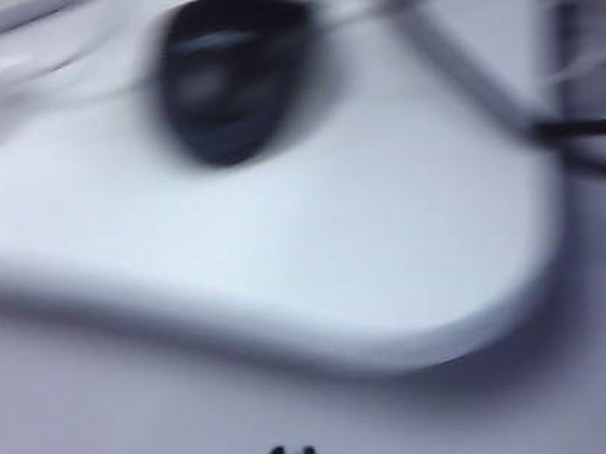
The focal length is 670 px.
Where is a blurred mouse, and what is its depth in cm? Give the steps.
Position in the image: (232, 76)
Opposite edges: (158, 51), (297, 97)
Span in the image = sqrt((297 - 158)^2 + (97 - 51)^2) = 146 px
Actual span ≈ 5.2 cm
Distance = focal length * actual span / span in the image = 670 * 5.2 / 146 = 23.9 cm
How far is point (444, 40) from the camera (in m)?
0.299
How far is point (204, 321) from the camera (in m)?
0.192
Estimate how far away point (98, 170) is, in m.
0.244
